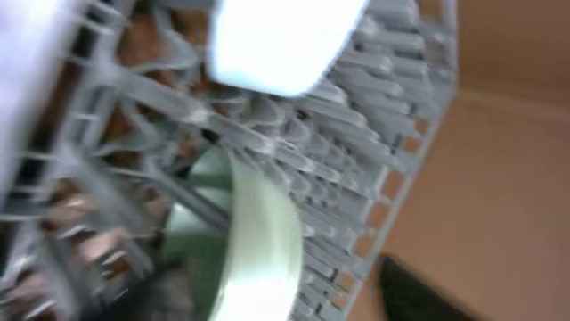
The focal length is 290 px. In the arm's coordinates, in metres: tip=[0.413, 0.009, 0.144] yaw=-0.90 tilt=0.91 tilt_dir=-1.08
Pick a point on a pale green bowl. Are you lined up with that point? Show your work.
Pale green bowl: at (258, 244)
Where the gripper would land if lowered straight down: (100, 139)
Gap right in the image ≈ 0.020 m
Gap up in the image ≈ -0.030 m
Image right, in the arm's axes = (cos(yaw), sin(yaw)) = (cos(-0.90), sin(-0.90)) = (0.622, -0.783)
Image up, in the arm's axes = (-sin(yaw), cos(yaw)) = (0.783, 0.622)
Move = gap right * image right + gap up * image up = 0.020 * (0.622, -0.783) + (-0.030) * (0.783, 0.622) = (-0.011, -0.034) m
Goal = tip + move = (0.413, 0.009) + (-0.011, -0.034) = (0.402, -0.025) m
Distance to move = sqrt((-0.011)^2 + (-0.034)^2) = 0.036 m
Lined up (within 0.02 m)? 0.036 >= 0.02, so no
